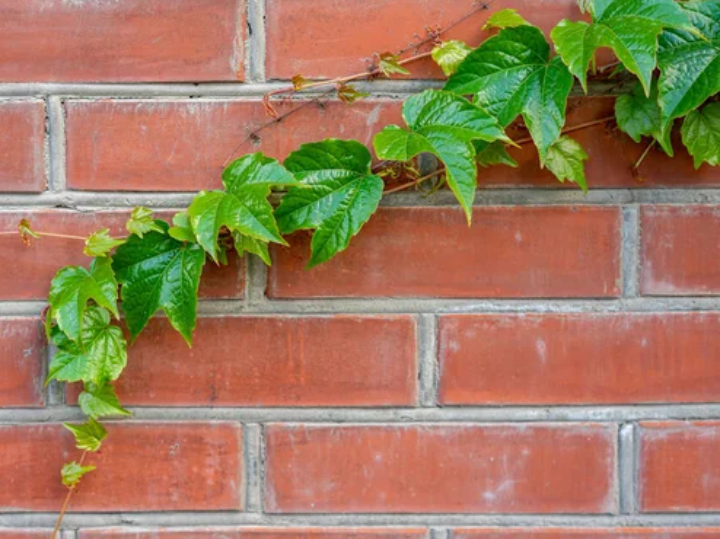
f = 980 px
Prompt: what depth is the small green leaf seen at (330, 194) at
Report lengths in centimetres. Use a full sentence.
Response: From the viewpoint of this photo, the small green leaf seen at (330, 194) is 66.8 centimetres away.

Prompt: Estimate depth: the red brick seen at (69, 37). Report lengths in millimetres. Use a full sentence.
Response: The distance from the camera to the red brick seen at (69, 37) is 699 millimetres.

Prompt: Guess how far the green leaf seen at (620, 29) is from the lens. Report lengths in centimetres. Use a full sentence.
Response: From the viewpoint of this photo, the green leaf seen at (620, 29) is 63.2 centimetres away.

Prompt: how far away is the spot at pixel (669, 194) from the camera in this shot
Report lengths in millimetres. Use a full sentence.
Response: The camera sees the spot at pixel (669, 194) at a depth of 701 millimetres.

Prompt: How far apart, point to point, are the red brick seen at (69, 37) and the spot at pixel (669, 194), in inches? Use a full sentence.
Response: The distance of the red brick seen at (69, 37) from the spot at pixel (669, 194) is about 17.4 inches.

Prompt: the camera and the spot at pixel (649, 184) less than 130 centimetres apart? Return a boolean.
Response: true

